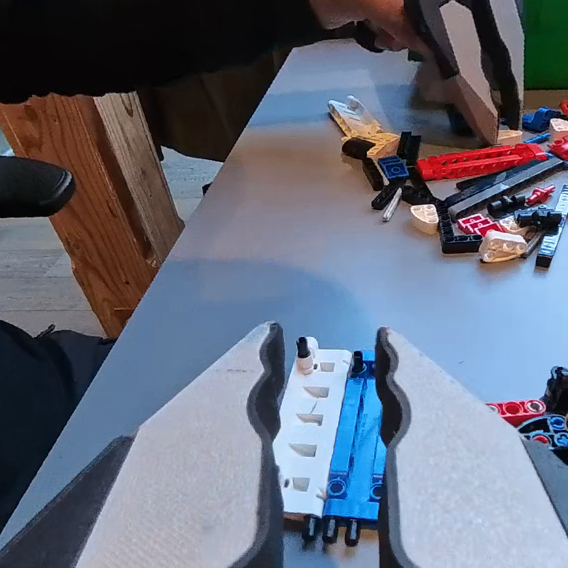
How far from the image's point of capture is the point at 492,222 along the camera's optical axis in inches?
12.90

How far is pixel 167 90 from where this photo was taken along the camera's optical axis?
1.32 meters

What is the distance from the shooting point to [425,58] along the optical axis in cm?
41.3

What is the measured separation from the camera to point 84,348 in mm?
457

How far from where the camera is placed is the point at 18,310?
5.230 ft

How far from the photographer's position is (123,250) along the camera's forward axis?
3.532 ft

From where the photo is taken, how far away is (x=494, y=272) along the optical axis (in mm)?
290

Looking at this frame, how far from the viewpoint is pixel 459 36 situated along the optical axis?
0.38m

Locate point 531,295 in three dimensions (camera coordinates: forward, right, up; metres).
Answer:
(0.270, 0.133, -0.008)

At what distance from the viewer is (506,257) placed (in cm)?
29.6
